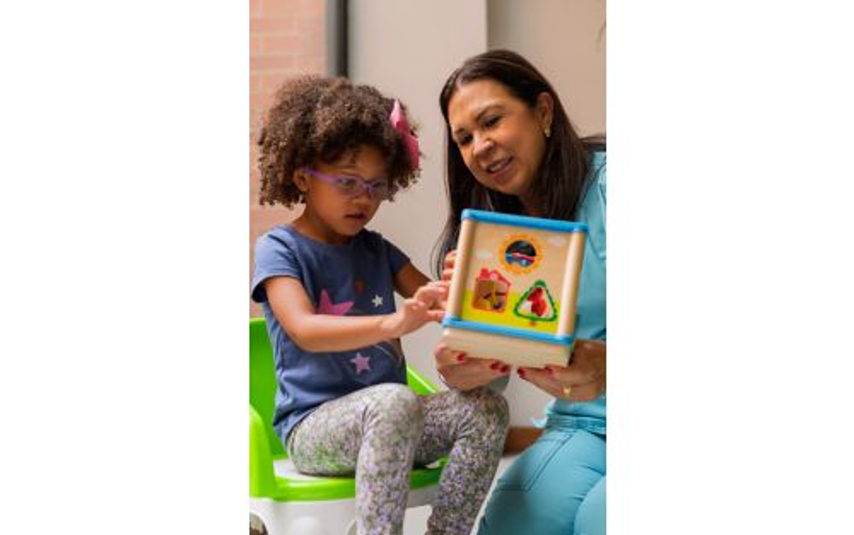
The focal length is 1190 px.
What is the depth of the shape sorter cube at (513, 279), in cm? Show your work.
Edges: (526, 215), (507, 365)
Actual size ≈ 17.2 cm
Size in the image = √((526 − 507)² + (365 − 215)²) = 151 px
Distance from the camera = focal length × actual size / size in the image = 1190 × 17.2 / 151 = 135.5 cm
